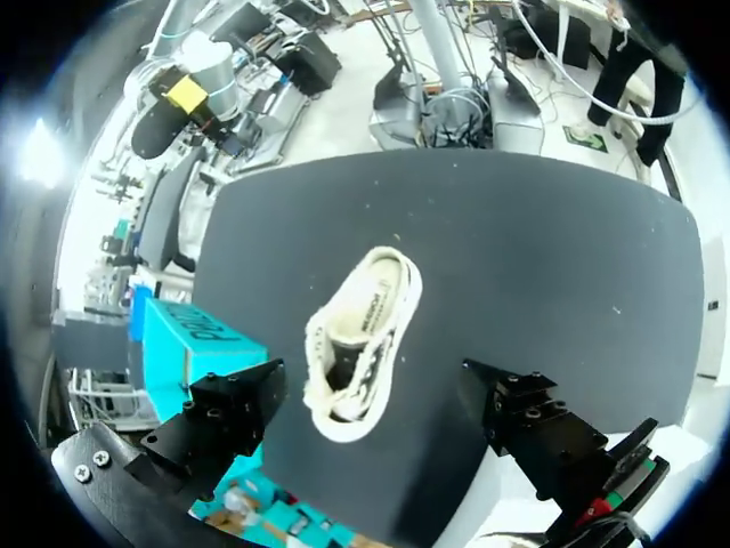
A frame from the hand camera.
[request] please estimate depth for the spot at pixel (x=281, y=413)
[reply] 36.3 cm.
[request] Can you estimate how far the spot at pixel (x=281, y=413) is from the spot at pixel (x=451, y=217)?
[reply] 42.2 cm.
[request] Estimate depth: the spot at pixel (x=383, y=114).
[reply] 91.3 cm.
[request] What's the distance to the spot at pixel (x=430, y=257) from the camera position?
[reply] 30.3 cm.
